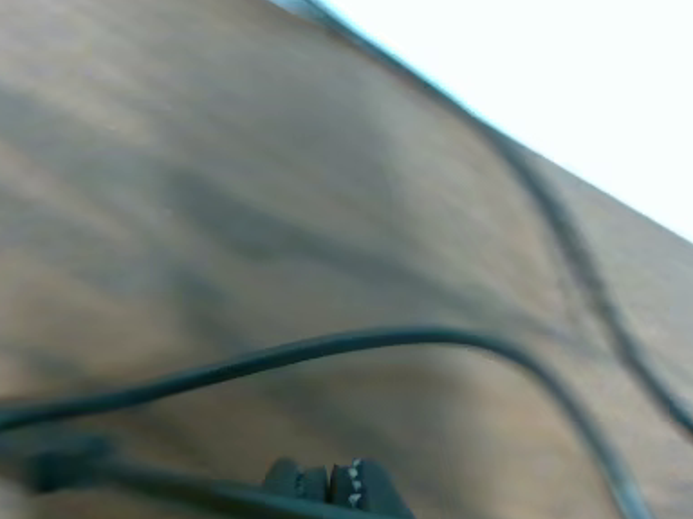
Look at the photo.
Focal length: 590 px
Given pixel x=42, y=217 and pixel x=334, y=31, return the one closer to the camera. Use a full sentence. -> Out of pixel x=42, y=217 and pixel x=334, y=31, closest to the camera is pixel x=42, y=217.
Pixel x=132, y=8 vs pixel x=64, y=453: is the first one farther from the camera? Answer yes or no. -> Yes
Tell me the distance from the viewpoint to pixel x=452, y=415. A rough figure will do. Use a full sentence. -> Pixel x=452, y=415 lies at roughly 6 in from the camera.
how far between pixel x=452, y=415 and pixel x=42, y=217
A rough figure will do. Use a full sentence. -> Pixel x=452, y=415 and pixel x=42, y=217 sit about 5 in from each other.
